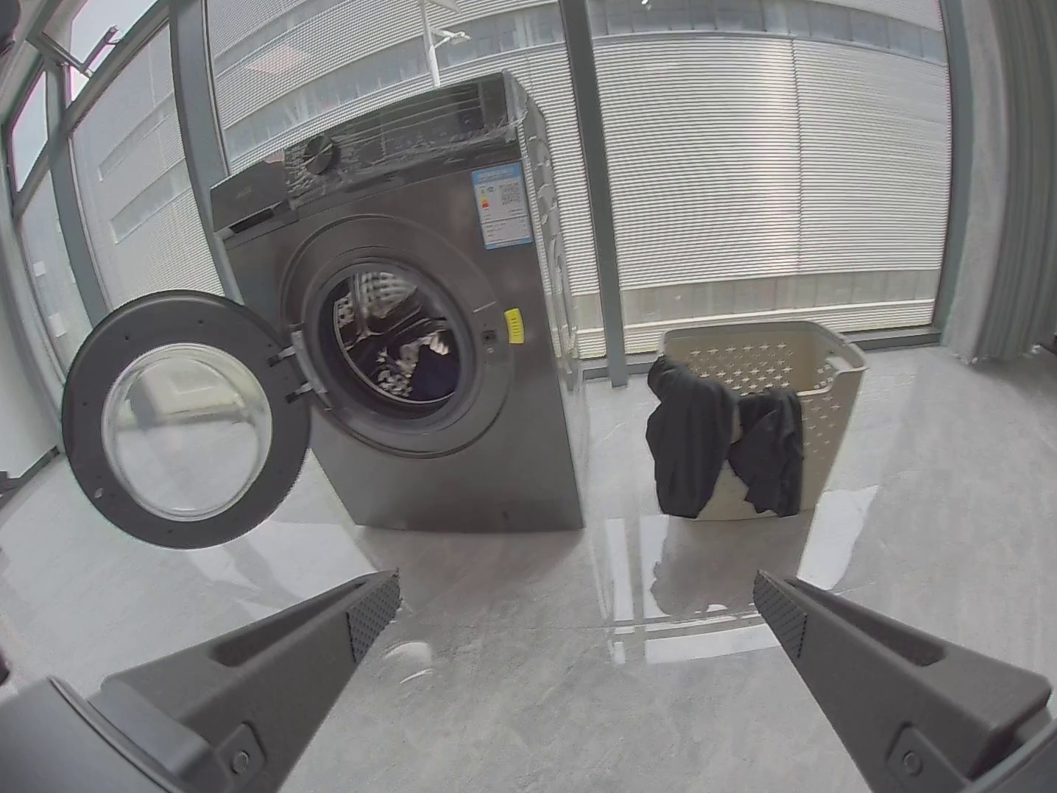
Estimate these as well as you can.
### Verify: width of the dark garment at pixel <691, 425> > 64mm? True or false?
true

